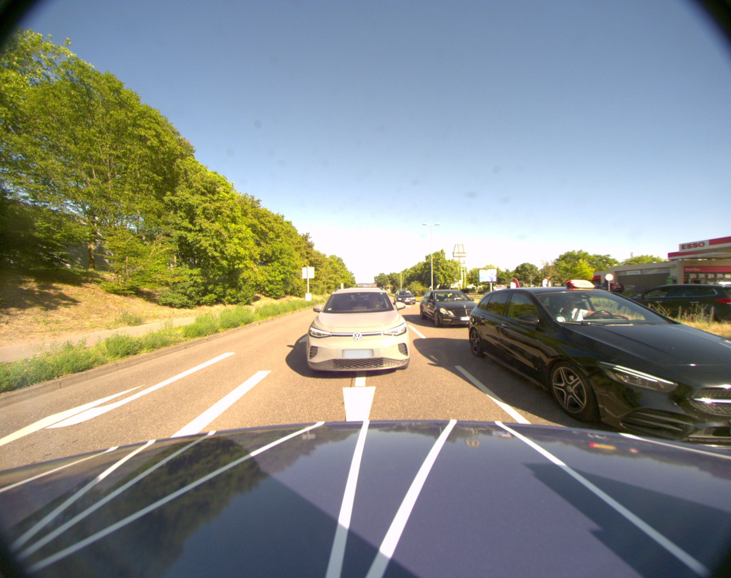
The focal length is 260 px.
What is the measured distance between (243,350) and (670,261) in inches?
2086

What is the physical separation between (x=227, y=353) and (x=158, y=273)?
13.1 m

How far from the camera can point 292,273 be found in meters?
31.6

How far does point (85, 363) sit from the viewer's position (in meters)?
5.00

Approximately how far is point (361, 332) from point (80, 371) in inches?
215

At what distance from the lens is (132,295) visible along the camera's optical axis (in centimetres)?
1301

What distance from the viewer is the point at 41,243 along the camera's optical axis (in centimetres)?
1019

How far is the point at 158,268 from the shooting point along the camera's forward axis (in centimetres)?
1639

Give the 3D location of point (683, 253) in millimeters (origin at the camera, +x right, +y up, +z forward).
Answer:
(41407, 5057, 33617)

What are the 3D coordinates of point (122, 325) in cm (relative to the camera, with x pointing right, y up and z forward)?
(-987, -134, 1035)

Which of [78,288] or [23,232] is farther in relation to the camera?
[78,288]

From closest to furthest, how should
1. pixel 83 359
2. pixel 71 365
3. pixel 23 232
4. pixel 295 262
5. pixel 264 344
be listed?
pixel 71 365 → pixel 83 359 → pixel 264 344 → pixel 23 232 → pixel 295 262

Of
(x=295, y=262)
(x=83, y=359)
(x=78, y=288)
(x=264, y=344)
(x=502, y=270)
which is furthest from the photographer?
(x=502, y=270)

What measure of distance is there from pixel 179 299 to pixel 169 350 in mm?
8856

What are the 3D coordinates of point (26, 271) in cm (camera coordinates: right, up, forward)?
(-1479, 89, 1114)

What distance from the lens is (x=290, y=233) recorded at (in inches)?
1302

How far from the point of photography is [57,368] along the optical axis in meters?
4.72

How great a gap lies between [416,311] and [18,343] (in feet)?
57.1

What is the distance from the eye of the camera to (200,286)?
14.7 meters

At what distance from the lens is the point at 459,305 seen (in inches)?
407

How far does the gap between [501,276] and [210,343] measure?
67581mm

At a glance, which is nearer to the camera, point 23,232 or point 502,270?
point 23,232

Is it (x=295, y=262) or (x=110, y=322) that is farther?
(x=295, y=262)
